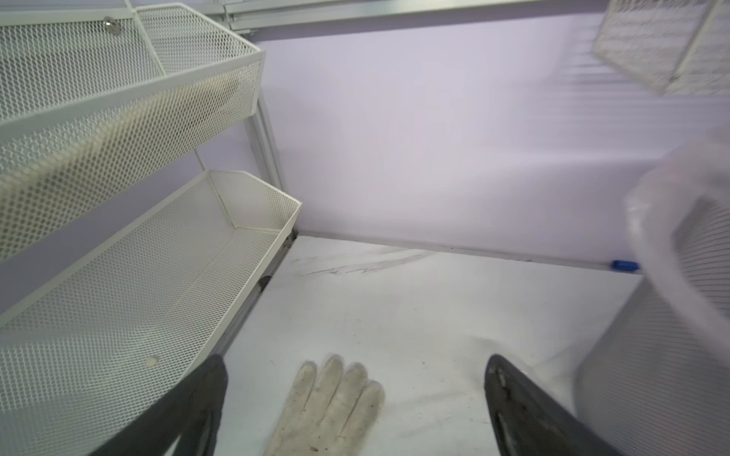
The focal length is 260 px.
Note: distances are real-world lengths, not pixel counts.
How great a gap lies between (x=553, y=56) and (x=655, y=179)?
0.256 metres

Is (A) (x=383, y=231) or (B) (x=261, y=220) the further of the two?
(A) (x=383, y=231)

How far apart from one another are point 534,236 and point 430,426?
1.229 feet

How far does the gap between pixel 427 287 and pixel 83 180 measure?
44.3 centimetres

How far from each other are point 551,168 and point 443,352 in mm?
323

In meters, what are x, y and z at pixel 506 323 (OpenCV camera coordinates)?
(0.230, 0.145, 0.399)

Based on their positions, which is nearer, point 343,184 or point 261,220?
point 261,220

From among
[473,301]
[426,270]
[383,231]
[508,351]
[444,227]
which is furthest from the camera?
[383,231]

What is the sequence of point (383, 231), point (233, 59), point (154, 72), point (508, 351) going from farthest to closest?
point (383, 231) > point (508, 351) > point (154, 72) > point (233, 59)

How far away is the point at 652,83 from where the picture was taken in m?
0.206

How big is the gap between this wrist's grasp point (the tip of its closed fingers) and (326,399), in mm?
298

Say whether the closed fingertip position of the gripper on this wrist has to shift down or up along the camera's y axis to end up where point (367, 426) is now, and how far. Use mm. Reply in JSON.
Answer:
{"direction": "down", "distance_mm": 180}

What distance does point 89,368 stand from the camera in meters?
0.246

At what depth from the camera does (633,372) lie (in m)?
0.225

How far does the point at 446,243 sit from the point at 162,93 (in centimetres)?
51.7

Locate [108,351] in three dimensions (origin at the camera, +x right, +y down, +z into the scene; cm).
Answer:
(-25.4, 12.1, 26.1)

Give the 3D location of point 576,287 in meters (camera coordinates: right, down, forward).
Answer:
(0.370, 0.100, 0.434)

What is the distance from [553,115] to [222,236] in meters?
0.514

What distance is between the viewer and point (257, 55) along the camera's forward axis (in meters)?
0.246

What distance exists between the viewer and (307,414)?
0.326m

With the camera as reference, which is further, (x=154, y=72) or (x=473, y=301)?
(x=473, y=301)

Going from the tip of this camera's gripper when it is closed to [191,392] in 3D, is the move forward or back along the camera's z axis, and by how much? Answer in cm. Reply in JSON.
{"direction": "back", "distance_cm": 1.8}

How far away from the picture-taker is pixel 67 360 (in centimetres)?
23.1

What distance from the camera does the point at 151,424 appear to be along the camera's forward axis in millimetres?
64

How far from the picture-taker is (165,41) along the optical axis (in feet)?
0.886

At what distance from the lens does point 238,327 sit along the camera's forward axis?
1.446 ft

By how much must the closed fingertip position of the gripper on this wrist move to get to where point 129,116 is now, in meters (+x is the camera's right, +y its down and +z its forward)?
(-0.136, -0.111, 0.059)
